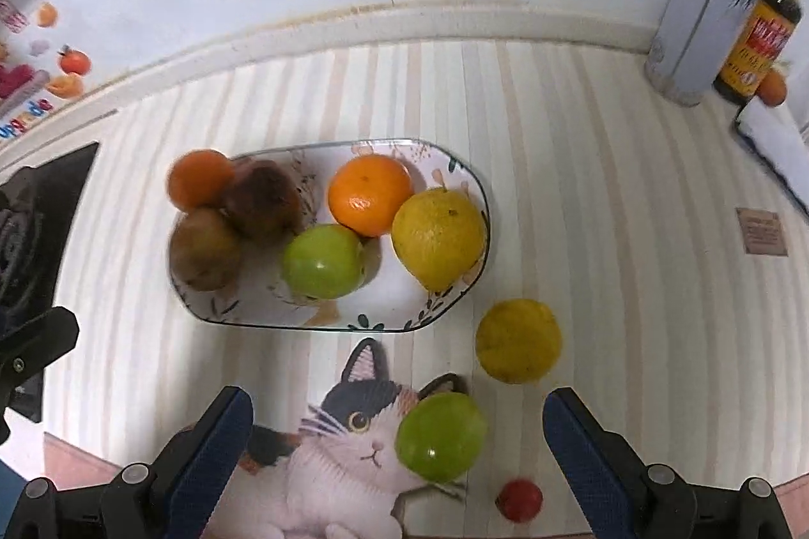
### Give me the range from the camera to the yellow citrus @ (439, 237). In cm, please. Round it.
Around 24cm.

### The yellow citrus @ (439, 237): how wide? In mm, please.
I'd put it at 60mm.

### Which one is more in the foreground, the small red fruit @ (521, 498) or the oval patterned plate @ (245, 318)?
The small red fruit, I think.

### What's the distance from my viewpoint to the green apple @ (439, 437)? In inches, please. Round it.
9in from the camera.

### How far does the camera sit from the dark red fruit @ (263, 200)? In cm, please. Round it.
Approximately 27cm.

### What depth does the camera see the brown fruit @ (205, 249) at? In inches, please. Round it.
Roughly 11in from the viewpoint.

